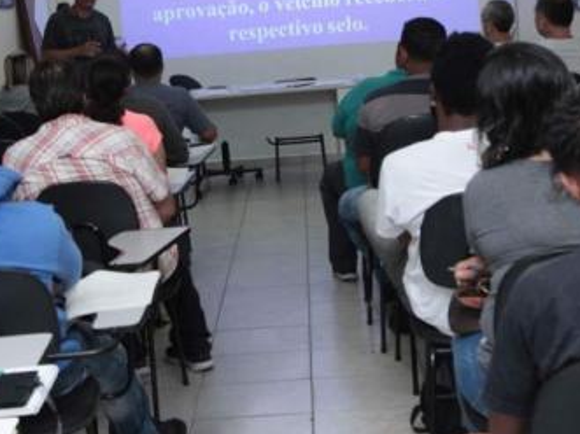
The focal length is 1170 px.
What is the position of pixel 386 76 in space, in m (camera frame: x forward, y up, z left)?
(5.71, 0.69, -0.47)

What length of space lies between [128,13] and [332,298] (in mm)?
5521

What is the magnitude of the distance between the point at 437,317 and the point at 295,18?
289 inches

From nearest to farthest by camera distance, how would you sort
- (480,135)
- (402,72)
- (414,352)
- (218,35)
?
(480,135), (414,352), (402,72), (218,35)

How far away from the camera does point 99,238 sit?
398cm

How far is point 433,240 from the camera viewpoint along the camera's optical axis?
319 cm

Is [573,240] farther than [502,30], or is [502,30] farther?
[502,30]

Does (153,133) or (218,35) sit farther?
(218,35)

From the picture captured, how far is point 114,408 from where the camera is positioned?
364 cm

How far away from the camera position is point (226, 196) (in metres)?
8.91

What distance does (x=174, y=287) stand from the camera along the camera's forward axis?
4.28m

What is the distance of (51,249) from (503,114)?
1.20 meters

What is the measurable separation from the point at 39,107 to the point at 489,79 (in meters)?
1.96

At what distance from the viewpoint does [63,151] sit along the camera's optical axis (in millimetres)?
4034

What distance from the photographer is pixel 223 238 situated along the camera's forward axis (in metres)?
7.36

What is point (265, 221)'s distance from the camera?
25.7 ft

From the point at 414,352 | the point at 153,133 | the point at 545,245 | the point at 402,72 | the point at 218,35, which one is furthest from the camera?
the point at 218,35

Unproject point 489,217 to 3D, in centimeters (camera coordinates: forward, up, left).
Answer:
(256, 0, -43)

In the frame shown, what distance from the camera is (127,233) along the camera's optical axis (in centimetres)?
388

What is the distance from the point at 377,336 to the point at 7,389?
3013 millimetres

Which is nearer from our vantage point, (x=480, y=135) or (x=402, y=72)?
(x=480, y=135)

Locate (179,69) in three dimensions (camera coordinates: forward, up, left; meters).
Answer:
(10.43, 1.33, 0.99)

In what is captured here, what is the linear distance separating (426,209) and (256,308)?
7.98 ft
